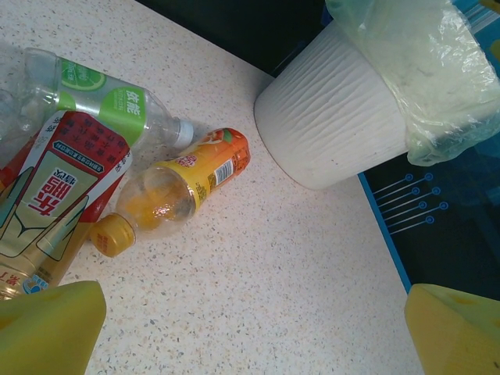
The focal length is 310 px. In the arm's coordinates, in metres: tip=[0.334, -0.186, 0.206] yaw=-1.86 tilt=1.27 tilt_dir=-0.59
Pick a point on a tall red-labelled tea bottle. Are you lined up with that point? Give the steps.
Tall red-labelled tea bottle: pixel (58, 196)
Where the gripper would land if lowered vertically: (60, 366)
Gap right in the picture: about -0.051 m
Gap up in the picture: about 0.082 m
Picture right, in the arm's axes = (cos(yaw), sin(yaw)) = (cos(-1.86), sin(-1.86)) = (-0.285, -0.958)
Picture up, in the arm's axes = (-sin(yaw), cos(yaw)) = (0.958, -0.285)
Move = gap right * picture right + gap up * picture up = -0.051 * (-0.285, -0.958) + 0.082 * (0.958, -0.285) = (0.093, 0.025) m
Target = tip + move = (0.334, -0.186) + (0.093, 0.025) = (0.427, -0.161) m
Distance to move = sqrt(0.093^2 + 0.025^2) = 0.096 m
Lined up (within 0.02 m)? 0.096 >= 0.02, so no
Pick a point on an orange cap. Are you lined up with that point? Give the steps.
Orange cap: pixel (113, 235)
Where the gripper would land if lowered vertically: (60, 366)
Gap right in the picture: about -0.006 m (measured parallel to the ground, though from here the point appears right of the landing spot)
Gap up in the picture: about 0.081 m
Picture right, in the arm's axes = (cos(yaw), sin(yaw)) = (cos(-1.86), sin(-1.86)) = (-0.285, -0.958)
Picture up, in the arm's axes = (-sin(yaw), cos(yaw)) = (0.958, -0.285)
Move = gap right * picture right + gap up * picture up = -0.006 * (-0.285, -0.958) + 0.081 * (0.958, -0.285) = (0.079, -0.017) m
Target = tip + move = (0.334, -0.186) + (0.079, -0.017) = (0.413, -0.203) m
Distance to move = sqrt(0.079^2 + (-0.017)^2) = 0.081 m
Lined up (within 0.02 m)? 0.081 >= 0.02, so no
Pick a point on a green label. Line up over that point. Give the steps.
Green label: pixel (102, 97)
Where the gripper would land if lowered vertically: (60, 366)
Gap right in the picture: about -0.055 m (measured parallel to the ground, though from here the point appears right of the landing spot)
Gap up in the picture: about 0.189 m
Picture right, in the arm's axes = (cos(yaw), sin(yaw)) = (cos(-1.86), sin(-1.86)) = (-0.285, -0.958)
Picture up, in the arm's axes = (-sin(yaw), cos(yaw)) = (0.958, -0.285)
Move = gap right * picture right + gap up * picture up = -0.055 * (-0.285, -0.958) + 0.189 * (0.958, -0.285) = (0.197, -0.001) m
Target = tip + move = (0.334, -0.186) + (0.197, -0.001) = (0.531, -0.187) m
Distance to move = sqrt(0.197^2 + (-0.001)^2) = 0.197 m
Lined up before the move (within 0.02 m)? 0.197 >= 0.02, so no
